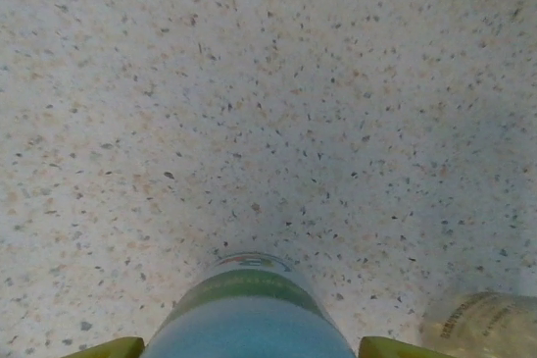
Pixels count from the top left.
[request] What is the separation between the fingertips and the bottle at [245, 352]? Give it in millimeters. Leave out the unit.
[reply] 31
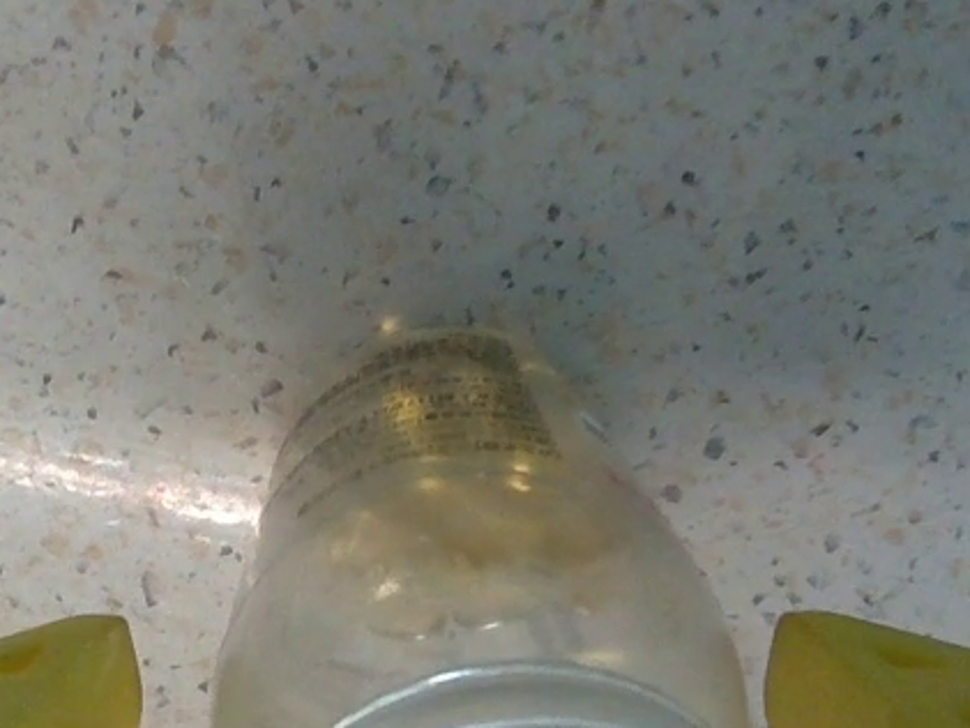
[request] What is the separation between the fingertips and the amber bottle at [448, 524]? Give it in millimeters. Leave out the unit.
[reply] 16
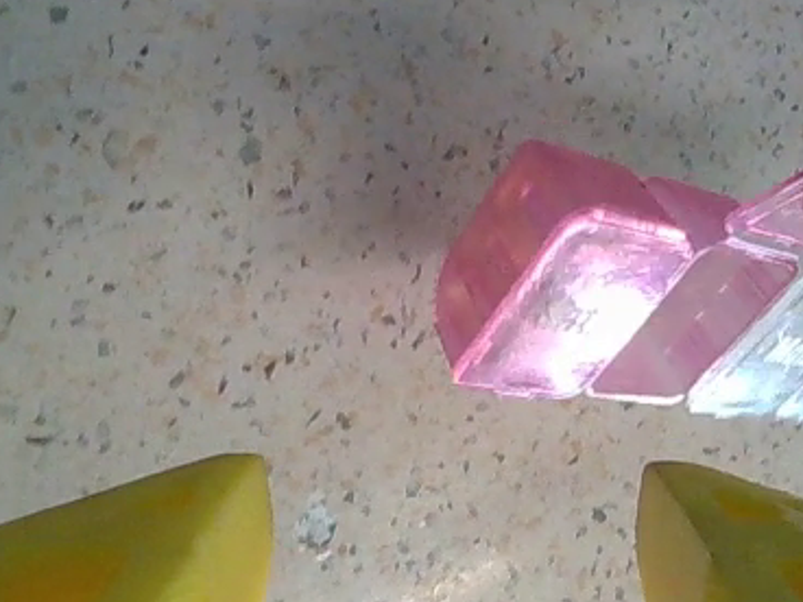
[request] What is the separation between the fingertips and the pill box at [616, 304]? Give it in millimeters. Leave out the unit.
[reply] 53
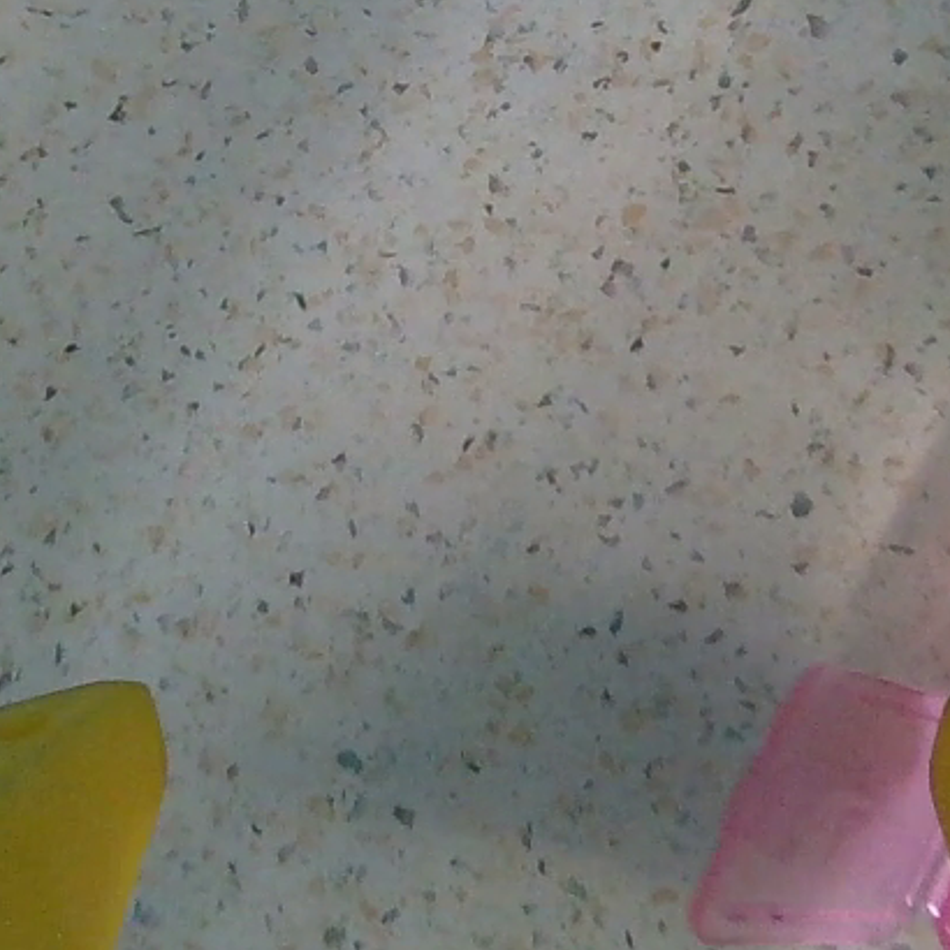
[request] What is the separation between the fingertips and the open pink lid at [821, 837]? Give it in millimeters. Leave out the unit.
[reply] 56
